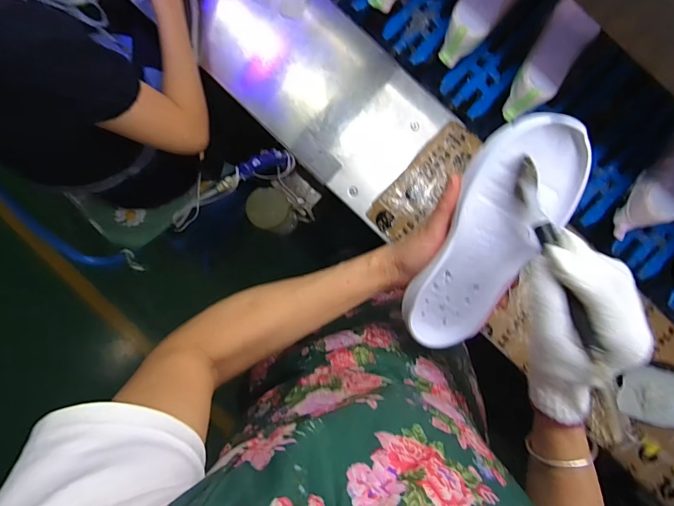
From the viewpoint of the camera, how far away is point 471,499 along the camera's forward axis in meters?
0.221

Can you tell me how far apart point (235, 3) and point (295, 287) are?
0.567 m

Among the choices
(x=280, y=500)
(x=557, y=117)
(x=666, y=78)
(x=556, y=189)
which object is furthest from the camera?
(x=666, y=78)

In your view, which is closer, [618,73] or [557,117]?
[557,117]

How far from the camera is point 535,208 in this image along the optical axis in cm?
30.9

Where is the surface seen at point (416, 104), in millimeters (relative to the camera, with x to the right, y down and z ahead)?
(137, -255, 676)

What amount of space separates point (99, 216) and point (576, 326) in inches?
39.12

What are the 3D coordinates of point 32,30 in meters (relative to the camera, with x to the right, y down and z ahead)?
(-0.329, -0.243, 0.469)

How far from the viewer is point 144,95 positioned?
586 mm

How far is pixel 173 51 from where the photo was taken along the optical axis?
64.8cm

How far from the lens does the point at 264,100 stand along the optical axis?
2.374 ft

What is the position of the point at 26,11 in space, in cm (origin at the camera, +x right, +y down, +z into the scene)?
(-32.3, -25.4, 45.3)

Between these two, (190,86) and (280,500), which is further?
(190,86)

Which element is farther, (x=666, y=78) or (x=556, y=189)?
(x=666, y=78)

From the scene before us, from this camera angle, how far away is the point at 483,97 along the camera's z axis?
69.3 cm

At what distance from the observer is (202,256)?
1359mm

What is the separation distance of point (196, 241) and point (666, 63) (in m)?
1.251

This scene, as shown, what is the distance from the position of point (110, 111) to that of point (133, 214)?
0.451 metres

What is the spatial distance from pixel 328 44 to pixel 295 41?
0.195ft

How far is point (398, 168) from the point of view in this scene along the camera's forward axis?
2.217ft

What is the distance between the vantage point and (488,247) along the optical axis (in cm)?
35.7

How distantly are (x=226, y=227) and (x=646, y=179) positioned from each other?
113.4 centimetres

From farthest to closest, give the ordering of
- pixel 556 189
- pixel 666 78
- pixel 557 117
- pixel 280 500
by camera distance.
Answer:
pixel 666 78 > pixel 556 189 > pixel 557 117 > pixel 280 500
